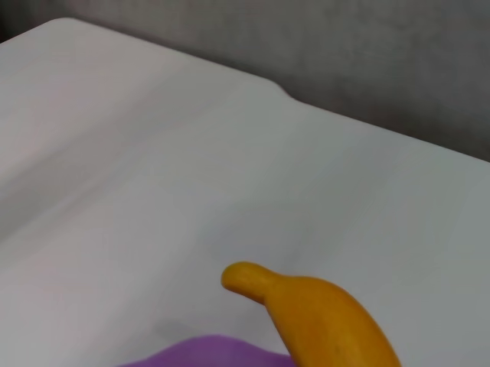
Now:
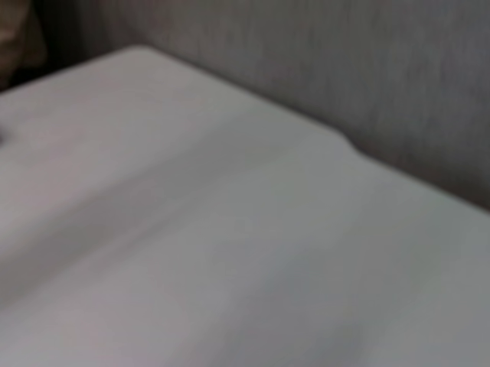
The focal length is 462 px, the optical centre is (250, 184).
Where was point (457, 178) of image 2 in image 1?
[387, 113]
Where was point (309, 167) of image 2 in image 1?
[243, 120]
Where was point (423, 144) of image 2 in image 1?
[351, 84]
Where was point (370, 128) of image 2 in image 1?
[300, 74]
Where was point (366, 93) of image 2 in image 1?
[291, 39]
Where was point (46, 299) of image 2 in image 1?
out of view
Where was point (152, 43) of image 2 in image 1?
[74, 14]
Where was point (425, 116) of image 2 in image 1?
[349, 55]
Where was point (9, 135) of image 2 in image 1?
out of view
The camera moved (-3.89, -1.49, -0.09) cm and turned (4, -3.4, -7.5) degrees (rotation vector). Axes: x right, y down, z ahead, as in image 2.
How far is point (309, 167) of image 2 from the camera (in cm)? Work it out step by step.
In image 1: (243, 120)
Lens distortion: small
With the camera's turn undone = (243, 120) rotated by (-4, 3.4, 7.5) degrees = (277, 154)
Shift in x = 277 − 309 = -32 px
Pixels from centre = 277 − 250 = 27 px
Depth = (focal length × move right − pixels from centre × move ahead) / shift = (462 × (-3.89) − 27 × (-0.09)) / (-32) = (-1797.18 − (-2.43)) / (-32) = -1794.75 / (-32) = 56.1 cm
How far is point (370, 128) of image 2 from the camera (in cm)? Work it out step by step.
In image 1: (300, 74)
Lens distortion: small
With the camera's turn undone = (300, 74) rotated by (-4, 3.4, 7.5) degrees = (339, 116)
Shift in x = 339 − 370 = -31 px
Pixels from centre = 339 − 250 = 89 px
Depth = (focal length × move right − pixels from centre × move ahead) / shift = (462 × (-3.89) − 89 × (-0.09)) / (-31) = (-1797.18 − (-8.01)) / (-31) = -1789.17 / (-31) = 57.7 cm
